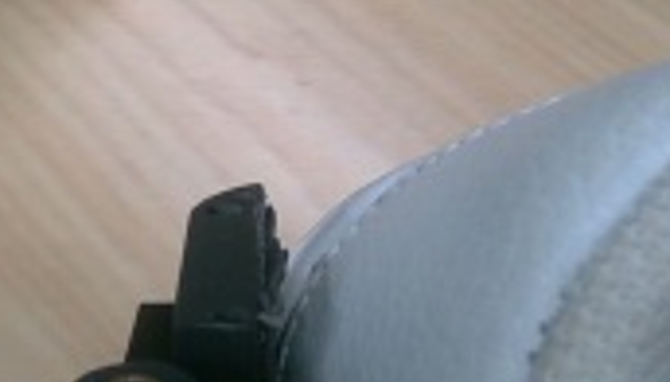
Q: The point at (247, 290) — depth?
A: Roughly 8.8 cm.
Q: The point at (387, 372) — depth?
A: Roughly 7.7 cm.
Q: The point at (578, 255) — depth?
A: Roughly 6.8 cm.
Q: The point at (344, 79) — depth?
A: Roughly 21.1 cm.
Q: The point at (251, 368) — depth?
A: Roughly 8.2 cm.
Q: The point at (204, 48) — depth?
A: Roughly 21.4 cm.
